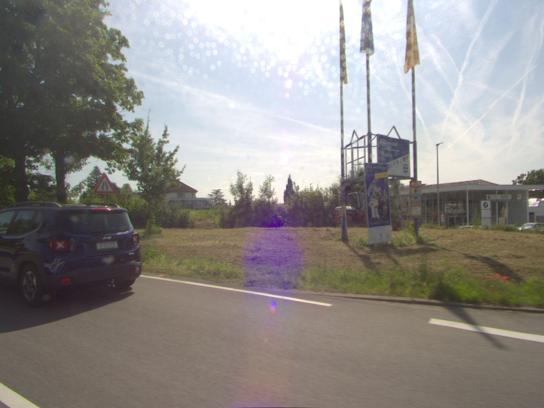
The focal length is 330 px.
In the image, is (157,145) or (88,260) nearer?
(88,260)

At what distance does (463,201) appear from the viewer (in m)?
55.3

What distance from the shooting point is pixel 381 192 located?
1309 cm

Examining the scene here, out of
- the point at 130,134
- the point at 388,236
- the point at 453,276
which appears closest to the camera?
the point at 453,276

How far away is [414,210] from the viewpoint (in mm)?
14873

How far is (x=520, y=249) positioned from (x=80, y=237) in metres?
12.4

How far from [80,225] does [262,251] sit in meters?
7.12

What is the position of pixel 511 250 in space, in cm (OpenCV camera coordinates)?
(773, 143, 1068)

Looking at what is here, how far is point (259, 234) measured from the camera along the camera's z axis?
1717cm

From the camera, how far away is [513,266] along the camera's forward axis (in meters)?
7.95

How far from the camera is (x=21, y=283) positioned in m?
5.53

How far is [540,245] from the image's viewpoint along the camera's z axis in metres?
11.1

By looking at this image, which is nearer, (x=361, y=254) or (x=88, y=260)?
(x=88, y=260)

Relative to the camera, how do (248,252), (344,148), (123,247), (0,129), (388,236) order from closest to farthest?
(123,247) < (248,252) < (388,236) < (344,148) < (0,129)

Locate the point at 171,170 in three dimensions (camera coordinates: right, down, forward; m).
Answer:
(-5.91, -1.92, 19.86)

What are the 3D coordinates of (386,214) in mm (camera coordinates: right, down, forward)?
(4537, 387, 13210)

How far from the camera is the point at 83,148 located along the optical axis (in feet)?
63.9

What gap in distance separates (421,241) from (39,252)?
1334cm

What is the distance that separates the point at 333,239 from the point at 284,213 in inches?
528

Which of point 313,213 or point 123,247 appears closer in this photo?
point 123,247

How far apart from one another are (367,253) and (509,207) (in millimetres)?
59612

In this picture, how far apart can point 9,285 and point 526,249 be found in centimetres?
1421

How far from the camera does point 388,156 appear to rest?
44.6 ft
